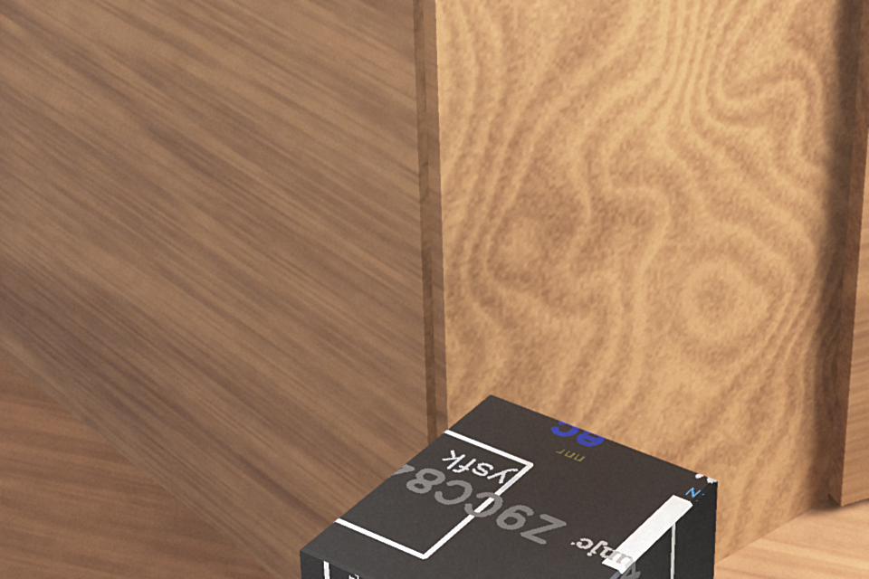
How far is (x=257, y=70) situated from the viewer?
2.469 feet

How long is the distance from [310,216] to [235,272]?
60 mm

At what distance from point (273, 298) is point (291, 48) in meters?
0.097

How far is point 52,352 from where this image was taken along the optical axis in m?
0.948

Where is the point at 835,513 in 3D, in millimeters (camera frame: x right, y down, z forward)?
(143, 80, 888)

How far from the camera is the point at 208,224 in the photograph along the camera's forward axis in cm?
81.2

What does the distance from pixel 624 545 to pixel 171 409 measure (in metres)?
0.337

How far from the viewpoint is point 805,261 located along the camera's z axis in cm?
82.8

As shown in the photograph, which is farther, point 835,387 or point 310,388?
point 835,387

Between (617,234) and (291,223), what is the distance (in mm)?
101

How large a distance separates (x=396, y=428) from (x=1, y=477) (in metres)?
0.218

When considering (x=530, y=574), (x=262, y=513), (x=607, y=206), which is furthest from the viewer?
(x=262, y=513)

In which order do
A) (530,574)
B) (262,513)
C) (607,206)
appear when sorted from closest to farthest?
(530,574) < (607,206) < (262,513)

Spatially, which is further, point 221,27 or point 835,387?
point 835,387

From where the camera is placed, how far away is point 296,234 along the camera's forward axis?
2.524ft

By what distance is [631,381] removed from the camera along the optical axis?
0.794 metres

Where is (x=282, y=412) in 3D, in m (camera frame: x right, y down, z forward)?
(-0.050, 0.041, 0.818)

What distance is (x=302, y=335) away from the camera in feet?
2.588

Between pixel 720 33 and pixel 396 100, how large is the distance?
114 mm

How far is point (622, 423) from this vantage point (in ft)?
2.624

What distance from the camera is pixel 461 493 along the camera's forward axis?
23.45 inches

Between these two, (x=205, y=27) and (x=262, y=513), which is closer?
(x=205, y=27)

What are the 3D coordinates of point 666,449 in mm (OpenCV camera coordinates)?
(77, 53, 821)
